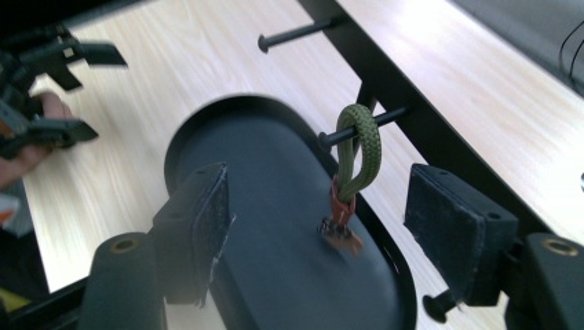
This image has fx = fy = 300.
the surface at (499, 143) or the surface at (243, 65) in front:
the surface at (499, 143)
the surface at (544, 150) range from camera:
328 mm
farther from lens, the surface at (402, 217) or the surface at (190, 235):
the surface at (402, 217)
